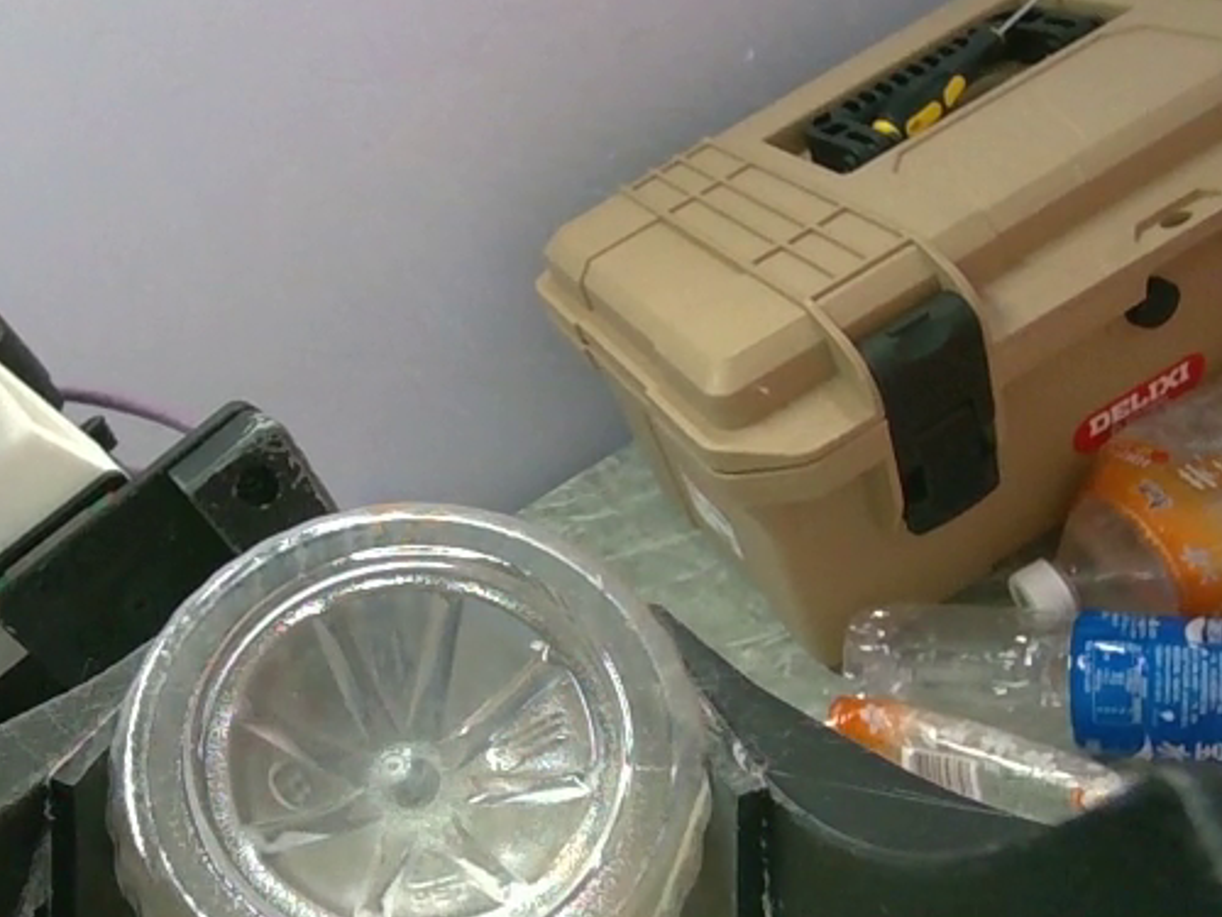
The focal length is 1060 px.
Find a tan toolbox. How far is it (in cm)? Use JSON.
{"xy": [881, 316], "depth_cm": 44.7}
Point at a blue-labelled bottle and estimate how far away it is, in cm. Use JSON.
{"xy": [1110, 683], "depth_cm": 44.3}
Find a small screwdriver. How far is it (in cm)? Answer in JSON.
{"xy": [915, 108], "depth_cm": 53.3}
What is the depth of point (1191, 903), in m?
0.037
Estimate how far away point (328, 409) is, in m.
0.722
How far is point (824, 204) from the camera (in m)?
0.500
